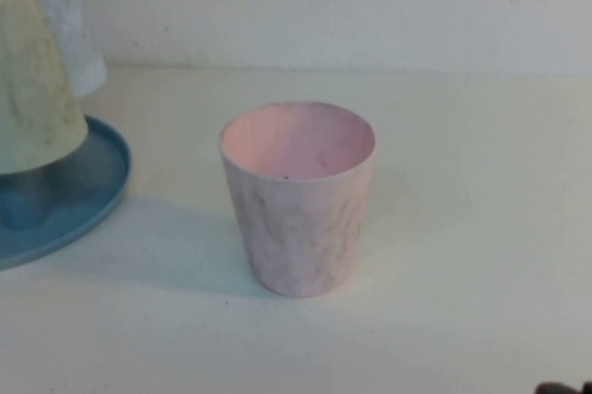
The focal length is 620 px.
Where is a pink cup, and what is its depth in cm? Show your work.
Position in the image: (296, 157)
Edge pixels: (297, 102), (297, 296)
Apparent size = 296 − 102 = 194 px
Real size ≈ 11.0 cm
Distance from the camera = focal length × real size / apparent size = 620 × 11.0 / 194 = 35.2 cm
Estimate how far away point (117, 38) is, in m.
0.578
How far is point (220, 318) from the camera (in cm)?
34.2
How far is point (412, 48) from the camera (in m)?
0.588
